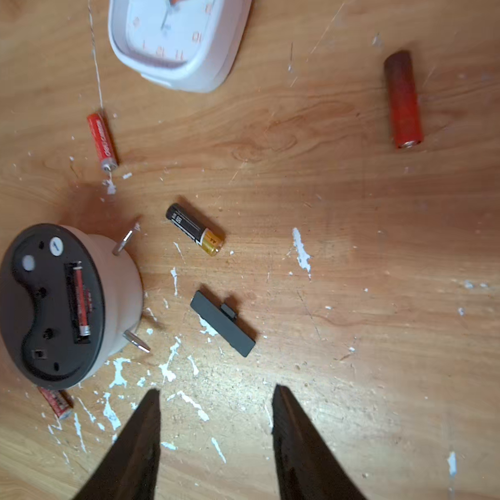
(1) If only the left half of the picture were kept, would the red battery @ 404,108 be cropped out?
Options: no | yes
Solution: yes
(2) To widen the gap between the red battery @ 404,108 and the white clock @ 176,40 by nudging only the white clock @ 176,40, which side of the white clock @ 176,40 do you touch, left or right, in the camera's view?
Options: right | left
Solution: right
